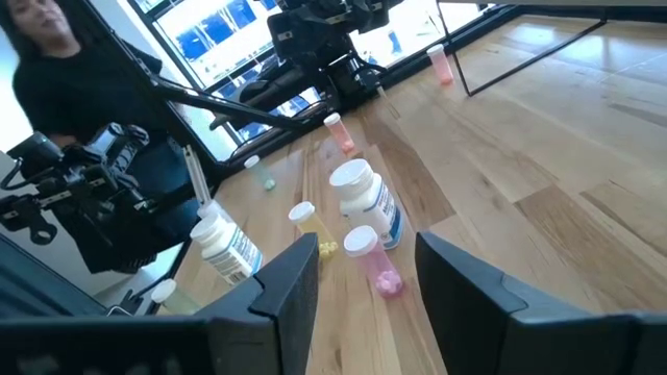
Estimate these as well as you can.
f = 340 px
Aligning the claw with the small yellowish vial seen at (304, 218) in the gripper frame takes 5cm to the left and 9cm down.
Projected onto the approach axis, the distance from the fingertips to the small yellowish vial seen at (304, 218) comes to 21cm.
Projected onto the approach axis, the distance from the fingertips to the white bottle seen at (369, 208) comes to 17cm.
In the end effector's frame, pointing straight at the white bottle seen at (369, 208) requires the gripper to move down.
